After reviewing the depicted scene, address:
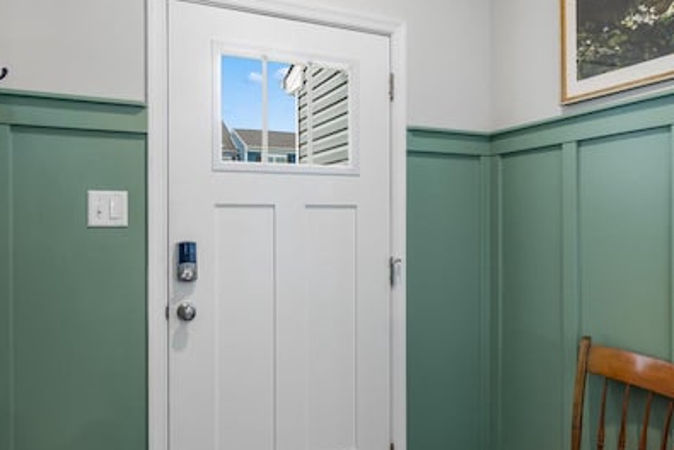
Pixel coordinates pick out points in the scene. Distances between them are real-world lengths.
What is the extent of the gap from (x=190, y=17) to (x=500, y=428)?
2.13m

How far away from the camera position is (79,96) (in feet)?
5.14

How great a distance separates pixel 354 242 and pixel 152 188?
0.80 metres

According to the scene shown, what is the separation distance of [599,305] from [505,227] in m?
0.53

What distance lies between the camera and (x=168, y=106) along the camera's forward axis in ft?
5.52

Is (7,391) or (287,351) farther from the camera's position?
(287,351)

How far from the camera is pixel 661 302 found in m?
1.59

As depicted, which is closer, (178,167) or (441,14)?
(178,167)

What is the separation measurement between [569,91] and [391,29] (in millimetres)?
749

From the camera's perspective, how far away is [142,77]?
165cm

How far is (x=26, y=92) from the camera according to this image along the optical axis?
1.50 meters

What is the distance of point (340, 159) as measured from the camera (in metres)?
1.98

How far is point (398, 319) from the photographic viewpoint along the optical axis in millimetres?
2090

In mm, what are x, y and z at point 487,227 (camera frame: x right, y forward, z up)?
(683, 2250, -6)

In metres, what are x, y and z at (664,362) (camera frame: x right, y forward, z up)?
(1.01, 1.56, -0.42)

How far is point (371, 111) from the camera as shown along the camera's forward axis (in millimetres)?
2011

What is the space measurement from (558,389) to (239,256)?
1.33 metres

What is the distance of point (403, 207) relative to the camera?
6.80ft

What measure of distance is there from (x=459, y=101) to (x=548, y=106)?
385 millimetres

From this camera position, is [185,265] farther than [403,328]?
No

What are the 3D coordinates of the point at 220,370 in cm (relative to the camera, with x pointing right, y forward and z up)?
(-42, 181, -52)
